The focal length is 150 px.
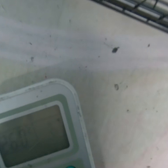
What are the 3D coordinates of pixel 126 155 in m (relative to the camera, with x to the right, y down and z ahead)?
(0.027, 0.044, 0.098)

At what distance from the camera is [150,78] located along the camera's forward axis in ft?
0.328

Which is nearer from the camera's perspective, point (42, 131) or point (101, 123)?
point (42, 131)

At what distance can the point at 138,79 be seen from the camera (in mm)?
98

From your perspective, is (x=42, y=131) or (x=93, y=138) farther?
(x=93, y=138)

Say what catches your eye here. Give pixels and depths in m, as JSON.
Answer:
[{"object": "grey remote", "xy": [29, 135], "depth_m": 0.068}]

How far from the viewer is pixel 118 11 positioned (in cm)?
9.2

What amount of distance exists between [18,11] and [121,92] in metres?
0.072

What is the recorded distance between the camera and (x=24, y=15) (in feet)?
0.265

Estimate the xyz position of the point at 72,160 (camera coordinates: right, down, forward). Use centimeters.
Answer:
(-0.6, 3.8, 7.3)

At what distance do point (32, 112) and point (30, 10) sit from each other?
50 mm

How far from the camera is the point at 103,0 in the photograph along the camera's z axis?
0.089 meters

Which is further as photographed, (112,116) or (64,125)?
(112,116)

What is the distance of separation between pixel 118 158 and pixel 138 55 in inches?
2.35

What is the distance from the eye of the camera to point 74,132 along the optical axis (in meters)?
0.074

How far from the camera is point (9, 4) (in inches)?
3.11

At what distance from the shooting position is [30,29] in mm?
82
